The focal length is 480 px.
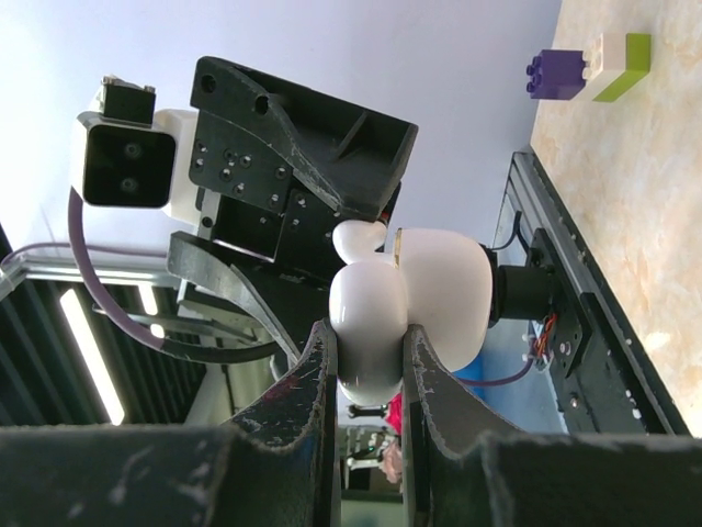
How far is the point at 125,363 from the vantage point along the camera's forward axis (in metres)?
3.633

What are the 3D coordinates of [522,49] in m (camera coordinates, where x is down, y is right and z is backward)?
(-0.308, 0.248, -0.665)

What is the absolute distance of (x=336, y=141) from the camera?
0.206 metres

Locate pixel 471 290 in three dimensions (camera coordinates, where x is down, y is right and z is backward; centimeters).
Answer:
(0.8, 3.5, -13.6)

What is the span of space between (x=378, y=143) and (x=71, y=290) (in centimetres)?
335.7

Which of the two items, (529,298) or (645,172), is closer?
(645,172)

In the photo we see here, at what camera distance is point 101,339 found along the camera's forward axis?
11.035 ft

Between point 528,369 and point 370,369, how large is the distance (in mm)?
510

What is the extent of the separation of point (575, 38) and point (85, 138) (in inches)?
20.42

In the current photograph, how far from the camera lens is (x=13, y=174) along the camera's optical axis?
88.5 cm

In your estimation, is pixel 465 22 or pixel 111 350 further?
pixel 111 350

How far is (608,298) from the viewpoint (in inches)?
16.35

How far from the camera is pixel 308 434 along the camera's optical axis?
0.226 feet

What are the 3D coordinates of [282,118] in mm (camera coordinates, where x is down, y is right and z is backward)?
(-56, -26, -185)

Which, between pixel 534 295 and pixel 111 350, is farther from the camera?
pixel 111 350

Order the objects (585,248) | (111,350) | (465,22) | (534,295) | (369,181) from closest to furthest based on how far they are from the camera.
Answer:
(369,181) → (585,248) → (534,295) → (465,22) → (111,350)

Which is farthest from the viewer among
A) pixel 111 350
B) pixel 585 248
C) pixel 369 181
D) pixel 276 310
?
pixel 111 350

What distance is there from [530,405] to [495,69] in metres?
0.480

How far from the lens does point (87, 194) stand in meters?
0.238

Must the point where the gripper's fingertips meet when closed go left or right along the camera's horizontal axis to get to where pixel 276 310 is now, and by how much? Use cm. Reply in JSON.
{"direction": "left", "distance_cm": 3.8}

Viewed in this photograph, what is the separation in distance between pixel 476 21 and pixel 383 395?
662mm

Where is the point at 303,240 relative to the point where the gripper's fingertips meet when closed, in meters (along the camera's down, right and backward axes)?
(-0.033, -0.032, -0.091)

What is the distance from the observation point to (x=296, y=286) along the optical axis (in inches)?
8.76

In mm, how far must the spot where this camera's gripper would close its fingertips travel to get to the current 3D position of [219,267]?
109

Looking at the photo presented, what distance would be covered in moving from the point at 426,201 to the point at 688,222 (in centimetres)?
54.1

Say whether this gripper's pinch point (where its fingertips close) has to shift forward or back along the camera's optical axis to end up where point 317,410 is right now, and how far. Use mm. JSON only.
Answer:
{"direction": "back", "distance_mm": 66}

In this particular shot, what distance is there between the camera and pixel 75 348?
3.178 m
